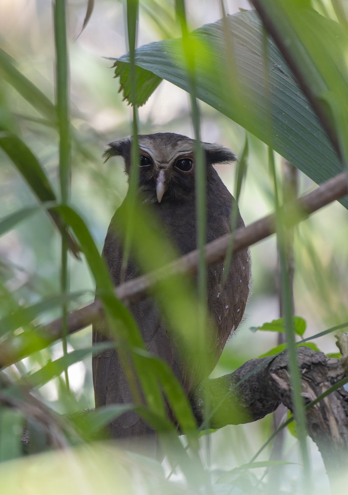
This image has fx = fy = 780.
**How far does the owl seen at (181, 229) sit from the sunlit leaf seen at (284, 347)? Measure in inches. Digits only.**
9.7

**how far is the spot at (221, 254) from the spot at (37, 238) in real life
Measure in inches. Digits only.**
28.4

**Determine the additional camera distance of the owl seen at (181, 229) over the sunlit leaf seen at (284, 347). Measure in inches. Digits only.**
7.4

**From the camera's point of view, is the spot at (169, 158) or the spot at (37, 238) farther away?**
spot at (37, 238)

